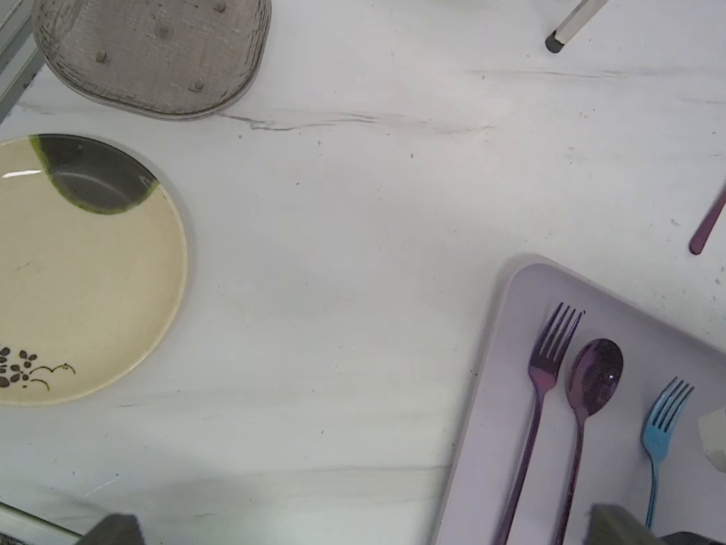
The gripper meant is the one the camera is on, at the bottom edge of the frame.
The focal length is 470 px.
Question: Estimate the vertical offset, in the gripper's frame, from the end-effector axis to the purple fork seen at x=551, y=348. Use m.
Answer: Shift 0.119 metres down.

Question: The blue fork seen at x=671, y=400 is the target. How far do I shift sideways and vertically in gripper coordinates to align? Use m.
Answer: Move the gripper 0.260 metres to the right and 0.164 metres down.

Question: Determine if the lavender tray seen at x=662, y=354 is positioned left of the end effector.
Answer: no

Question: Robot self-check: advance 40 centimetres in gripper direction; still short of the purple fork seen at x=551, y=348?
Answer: no

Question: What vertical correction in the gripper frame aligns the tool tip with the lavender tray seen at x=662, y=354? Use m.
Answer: Move 0.140 metres down.

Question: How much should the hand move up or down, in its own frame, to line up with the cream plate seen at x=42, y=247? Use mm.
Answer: The gripper should go 31 millimetres down.

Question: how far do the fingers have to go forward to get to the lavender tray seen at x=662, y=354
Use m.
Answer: 0.237 metres from the fingertips.

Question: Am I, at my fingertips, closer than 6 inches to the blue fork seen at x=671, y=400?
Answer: no

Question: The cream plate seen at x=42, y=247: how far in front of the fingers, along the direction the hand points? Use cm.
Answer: 19.2 centimetres.

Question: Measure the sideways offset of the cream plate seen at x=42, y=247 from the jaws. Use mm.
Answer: 177 millimetres to the left, approximately.

